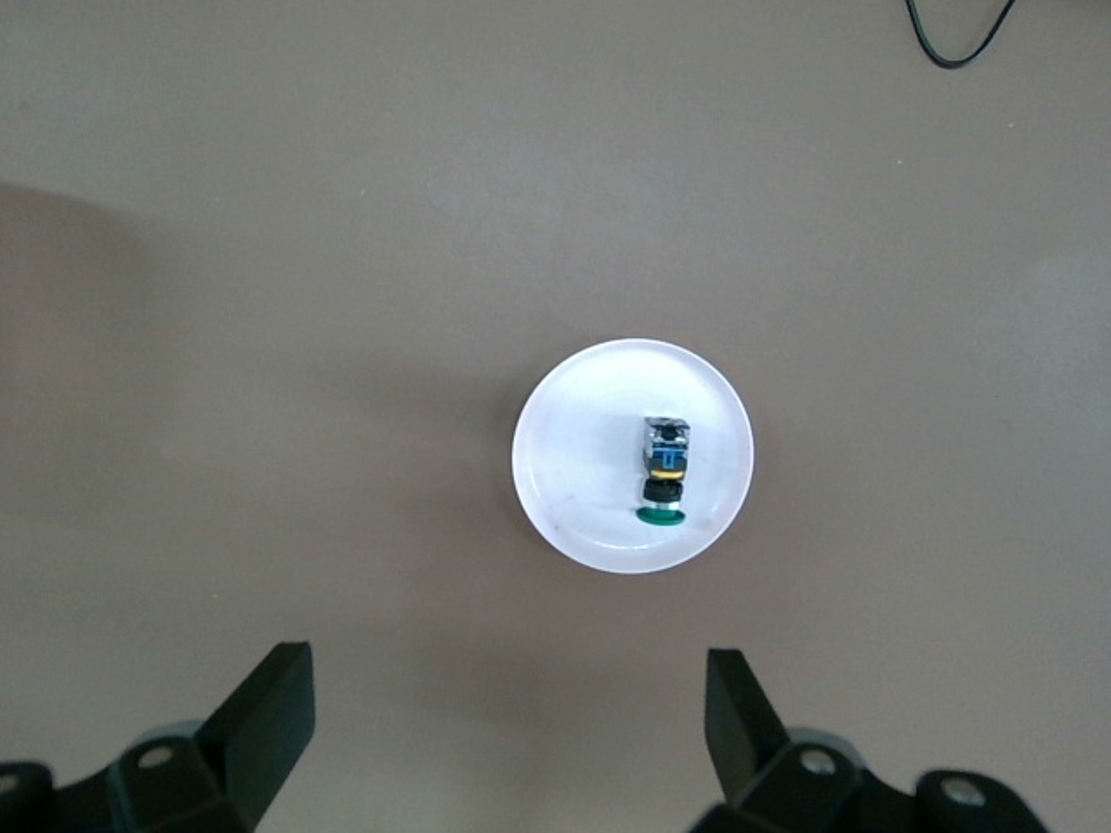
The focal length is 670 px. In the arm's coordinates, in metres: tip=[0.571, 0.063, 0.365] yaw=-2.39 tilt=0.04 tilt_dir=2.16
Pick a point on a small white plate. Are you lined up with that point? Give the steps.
Small white plate: pixel (580, 426)
Spot straight below the gripper: (544, 422)
Offset right in the picture ≈ 0.028 m
Offset up in the picture ≈ -0.003 m
Picture right, in the arm's axes = (cos(yaw), sin(yaw)) = (cos(-2.39), sin(-2.39)) = (-0.731, -0.683)
Picture up, in the arm's axes = (-sin(yaw), cos(yaw)) = (0.683, -0.731)
Move = offset right × picture right + offset up × picture up = 0.028 × (-0.731, -0.683) + (-0.003) × (0.683, -0.731) = (-0.023, -0.017) m
Target = tip + move = (0.571, 0.063) + (-0.023, -0.017) = (0.548, 0.046) m
Length of the move = √((-0.023)² + (-0.017)²) = 0.029 m
Lined up (within 0.02 m)? 0.029 ≥ 0.02, so no
